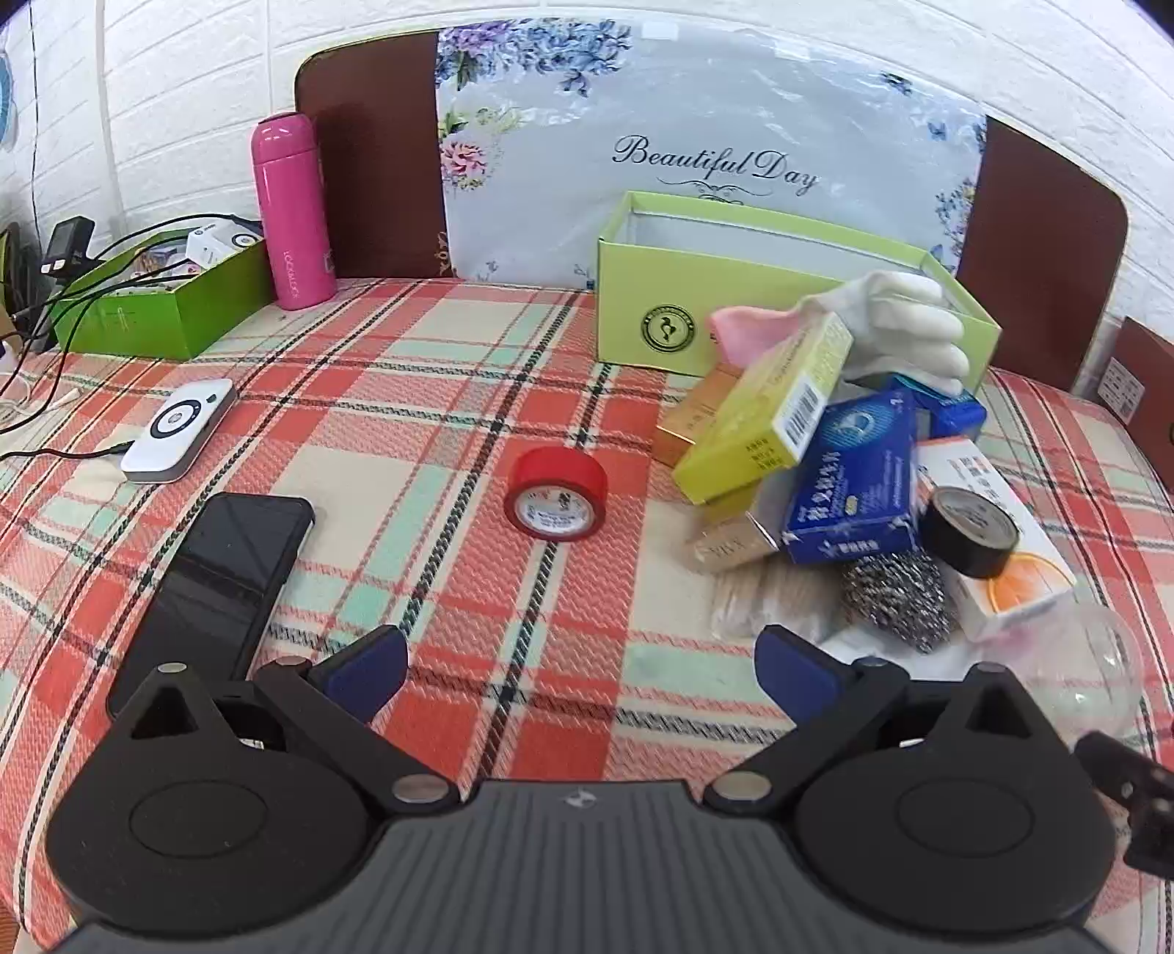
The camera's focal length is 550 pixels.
Input: Would it be wrong to deny that the white glove is to the left of the red tape roll, from the camera's perspective?
Output: no
Input: If you tore the picture into two strips with a vertical tear separating the red tape roll from the white glove, which strip would the white glove be on, the right or left strip?
Output: right
Input: Suppose a camera move to centre the pink bottle at <287, 170> is too large. Which side of centre will the pink bottle at <287, 170> end up on, right or left?
Output: right
Input: A horizontal line sweeps down the photo from the top edge. Which of the pink bottle at <287, 170> or the white glove does it touch first?
Output: the pink bottle
Input: The pink bottle at <287, 170> lands on which side, right or left, if the image is flipped top-to-bottom?
Output: left
